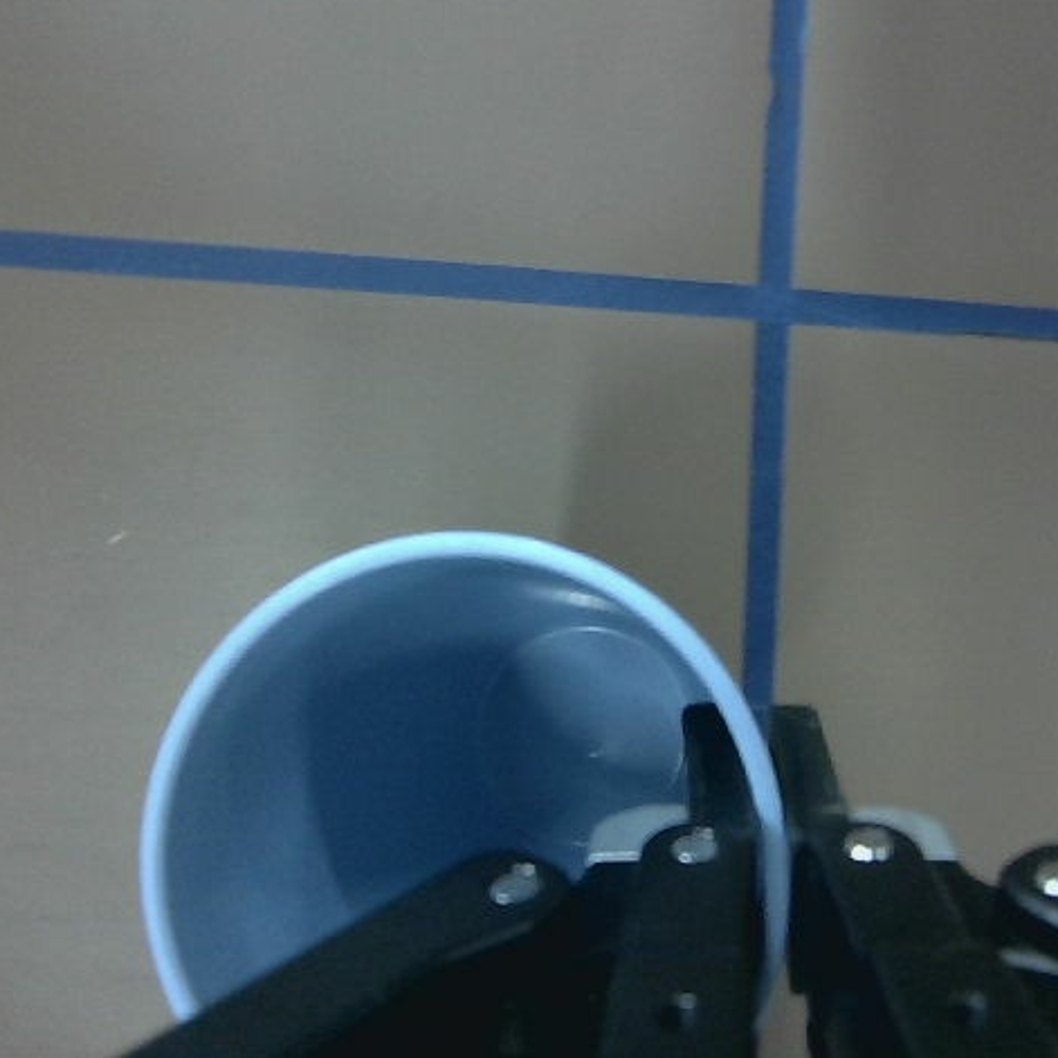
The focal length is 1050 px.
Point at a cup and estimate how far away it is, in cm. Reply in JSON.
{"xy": [448, 697], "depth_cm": 21.4}
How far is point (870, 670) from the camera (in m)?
0.311
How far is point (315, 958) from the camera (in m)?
0.097
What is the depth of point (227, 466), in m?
0.295
